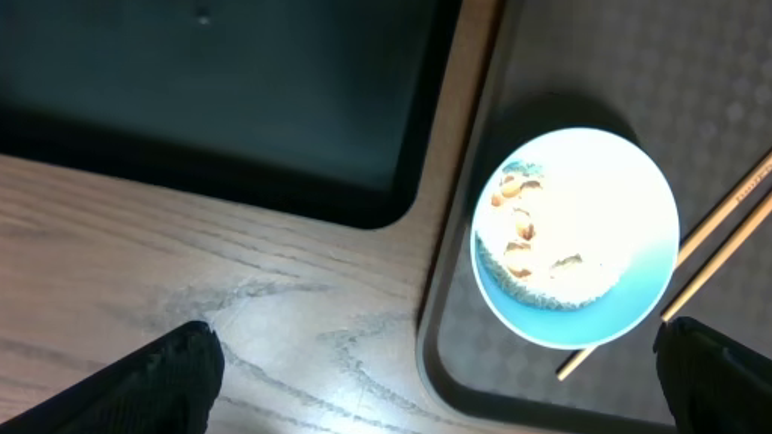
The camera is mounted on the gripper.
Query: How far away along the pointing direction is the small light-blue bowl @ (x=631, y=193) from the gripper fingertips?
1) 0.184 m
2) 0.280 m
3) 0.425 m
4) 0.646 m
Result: 1
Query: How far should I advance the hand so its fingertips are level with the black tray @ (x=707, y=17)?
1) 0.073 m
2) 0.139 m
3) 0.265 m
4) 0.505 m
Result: 3
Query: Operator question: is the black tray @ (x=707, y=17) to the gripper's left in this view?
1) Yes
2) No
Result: 2
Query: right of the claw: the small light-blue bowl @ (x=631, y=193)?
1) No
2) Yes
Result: 2
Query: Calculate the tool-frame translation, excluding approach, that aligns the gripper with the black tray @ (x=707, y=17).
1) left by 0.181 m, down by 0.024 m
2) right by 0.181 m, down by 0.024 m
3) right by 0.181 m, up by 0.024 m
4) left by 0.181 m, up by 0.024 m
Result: 3
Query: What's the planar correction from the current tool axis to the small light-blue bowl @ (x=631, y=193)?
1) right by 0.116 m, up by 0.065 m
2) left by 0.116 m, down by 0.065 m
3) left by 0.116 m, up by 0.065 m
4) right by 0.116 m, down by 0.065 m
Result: 4
